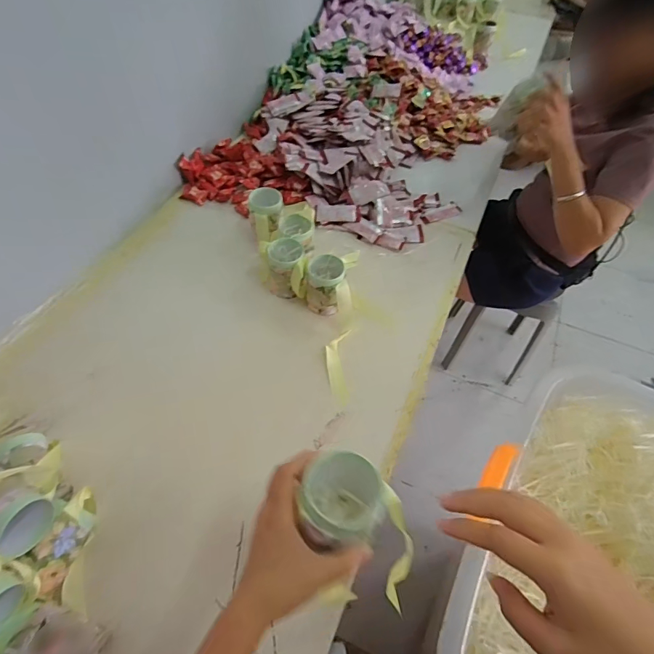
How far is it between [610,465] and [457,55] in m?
1.447

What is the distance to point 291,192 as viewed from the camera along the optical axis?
97.8cm

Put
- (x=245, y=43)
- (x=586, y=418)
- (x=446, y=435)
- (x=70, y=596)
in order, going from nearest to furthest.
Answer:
(x=70, y=596)
(x=586, y=418)
(x=245, y=43)
(x=446, y=435)

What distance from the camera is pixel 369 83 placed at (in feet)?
4.098

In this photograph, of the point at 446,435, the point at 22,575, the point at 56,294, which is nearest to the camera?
the point at 22,575

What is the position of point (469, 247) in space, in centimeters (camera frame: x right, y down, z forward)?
(31.6, -17.7, 92.8)

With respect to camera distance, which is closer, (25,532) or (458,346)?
(25,532)

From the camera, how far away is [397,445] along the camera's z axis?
0.652 metres

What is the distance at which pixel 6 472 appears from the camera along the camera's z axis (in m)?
0.490

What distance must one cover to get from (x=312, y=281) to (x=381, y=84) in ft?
2.756

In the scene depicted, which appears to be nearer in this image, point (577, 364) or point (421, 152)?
point (421, 152)

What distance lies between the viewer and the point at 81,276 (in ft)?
2.741

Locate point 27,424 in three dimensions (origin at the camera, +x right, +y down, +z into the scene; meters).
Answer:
(-0.460, 0.150, 0.641)

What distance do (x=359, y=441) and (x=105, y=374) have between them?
1.490 ft

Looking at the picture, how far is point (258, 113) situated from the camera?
1162 mm

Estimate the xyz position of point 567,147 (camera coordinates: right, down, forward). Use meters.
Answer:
(0.447, -0.333, 0.776)

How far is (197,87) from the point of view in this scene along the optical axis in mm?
993

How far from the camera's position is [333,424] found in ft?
2.181

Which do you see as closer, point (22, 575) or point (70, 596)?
point (22, 575)

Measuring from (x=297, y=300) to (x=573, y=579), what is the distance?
63.0 cm

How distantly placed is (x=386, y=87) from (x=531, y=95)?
1.920 feet

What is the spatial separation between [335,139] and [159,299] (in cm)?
56.0

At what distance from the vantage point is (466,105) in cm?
130.2
